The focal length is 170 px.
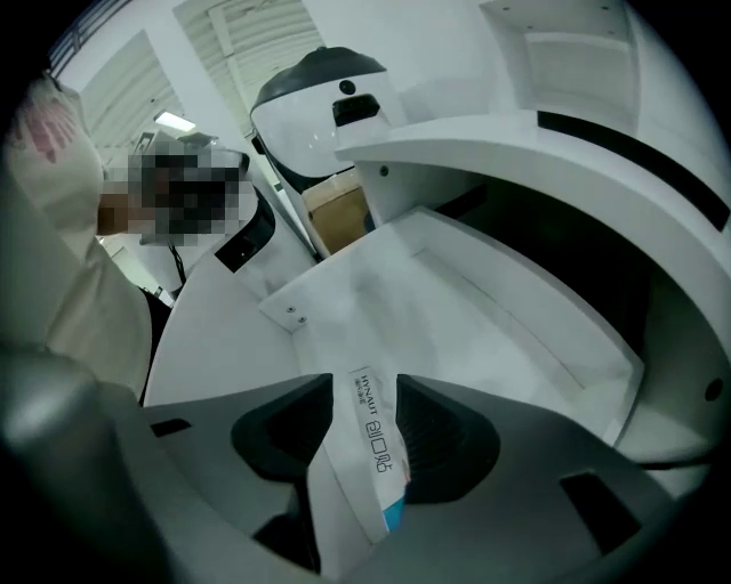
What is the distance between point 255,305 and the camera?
9.37 inches

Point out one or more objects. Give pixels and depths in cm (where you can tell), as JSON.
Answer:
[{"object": "small white packet", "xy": [372, 446]}, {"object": "drawer floor", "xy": [457, 308], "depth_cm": 20.6}]

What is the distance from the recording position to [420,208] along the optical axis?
24.4 centimetres

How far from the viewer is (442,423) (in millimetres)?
54

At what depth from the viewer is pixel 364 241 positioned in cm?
24.5

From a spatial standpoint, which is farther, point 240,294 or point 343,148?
point 240,294

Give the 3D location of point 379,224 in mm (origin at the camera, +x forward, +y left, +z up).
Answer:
(260, -23, 106)

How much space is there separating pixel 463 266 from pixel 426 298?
67 mm

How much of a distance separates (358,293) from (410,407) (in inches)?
8.39

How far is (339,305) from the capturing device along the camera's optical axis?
0.281 meters

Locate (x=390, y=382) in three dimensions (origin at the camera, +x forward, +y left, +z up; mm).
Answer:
(187, -29, -108)

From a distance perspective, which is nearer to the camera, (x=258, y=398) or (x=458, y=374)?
(x=258, y=398)

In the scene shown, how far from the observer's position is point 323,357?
23.9 centimetres

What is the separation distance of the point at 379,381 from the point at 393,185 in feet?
0.869

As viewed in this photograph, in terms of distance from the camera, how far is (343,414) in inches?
7.23

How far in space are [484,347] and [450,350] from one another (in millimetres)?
40

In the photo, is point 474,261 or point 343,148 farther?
point 474,261

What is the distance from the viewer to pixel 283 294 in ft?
0.795
